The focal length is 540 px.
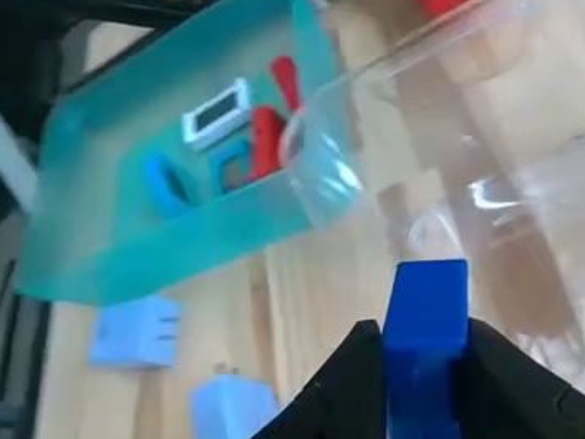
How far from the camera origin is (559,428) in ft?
0.192

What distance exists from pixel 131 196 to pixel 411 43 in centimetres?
32.7

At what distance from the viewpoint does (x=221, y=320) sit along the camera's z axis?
0.375 metres

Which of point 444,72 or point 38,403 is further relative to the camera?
point 38,403

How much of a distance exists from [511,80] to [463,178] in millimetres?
71

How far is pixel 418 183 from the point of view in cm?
32.8

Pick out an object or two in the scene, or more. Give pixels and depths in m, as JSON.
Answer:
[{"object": "block", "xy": [428, 381], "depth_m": 0.092}]

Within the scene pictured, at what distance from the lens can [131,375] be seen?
1.327 ft

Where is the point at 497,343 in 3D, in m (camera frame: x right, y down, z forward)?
(0.036, 0.022, 0.088)

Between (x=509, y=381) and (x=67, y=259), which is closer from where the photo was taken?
(x=509, y=381)

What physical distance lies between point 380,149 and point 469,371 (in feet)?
0.938

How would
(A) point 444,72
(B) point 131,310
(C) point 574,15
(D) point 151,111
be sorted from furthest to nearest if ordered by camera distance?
1. (D) point 151,111
2. (B) point 131,310
3. (A) point 444,72
4. (C) point 574,15

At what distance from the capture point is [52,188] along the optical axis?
1.556ft

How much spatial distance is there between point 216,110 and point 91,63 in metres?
0.258

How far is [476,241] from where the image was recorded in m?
0.287

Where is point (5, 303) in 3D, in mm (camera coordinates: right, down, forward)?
(-1125, 341, 2306)

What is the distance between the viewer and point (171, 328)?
0.391m

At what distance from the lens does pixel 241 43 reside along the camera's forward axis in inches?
18.08
